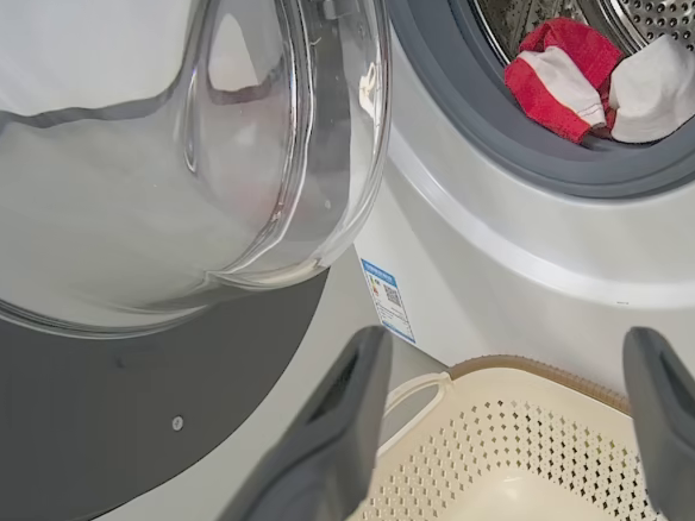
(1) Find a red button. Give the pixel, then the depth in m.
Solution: There isn't a red button in this view.
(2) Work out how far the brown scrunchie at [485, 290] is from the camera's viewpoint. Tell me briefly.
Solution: No brown scrunchie in view, so I can't say.
